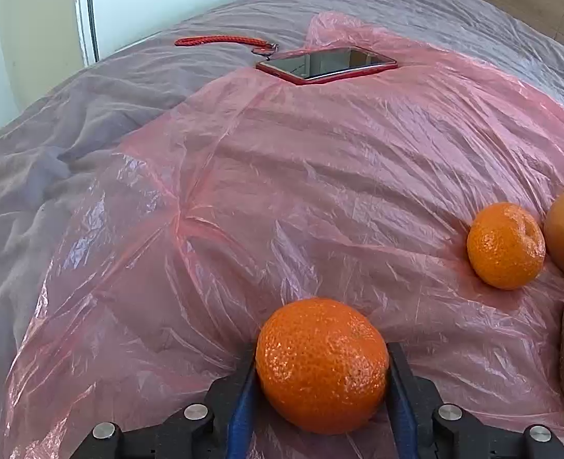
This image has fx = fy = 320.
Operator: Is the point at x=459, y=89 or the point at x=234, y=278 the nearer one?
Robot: the point at x=234, y=278
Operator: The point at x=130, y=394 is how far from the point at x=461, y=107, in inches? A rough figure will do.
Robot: about 11 inches
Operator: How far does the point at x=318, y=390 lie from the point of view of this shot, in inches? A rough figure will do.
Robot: about 3 inches
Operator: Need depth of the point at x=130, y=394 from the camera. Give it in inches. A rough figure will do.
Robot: about 4 inches
